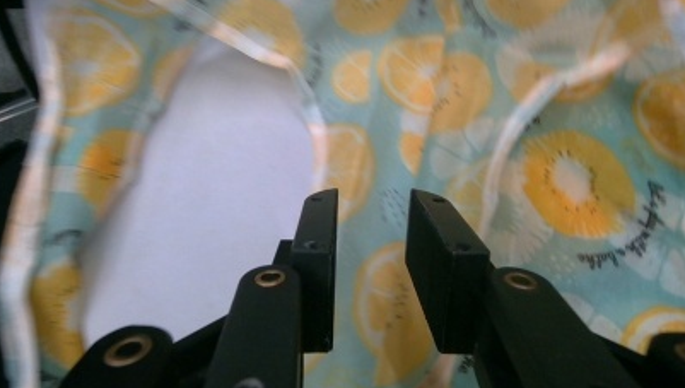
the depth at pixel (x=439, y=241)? Approx. 79 mm
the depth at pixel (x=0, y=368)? Approx. 141 mm
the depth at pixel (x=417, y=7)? Approx. 189 mm
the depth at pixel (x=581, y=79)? Approx. 171 mm
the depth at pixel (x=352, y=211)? Approx. 152 mm
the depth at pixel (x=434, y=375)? Approx. 128 mm
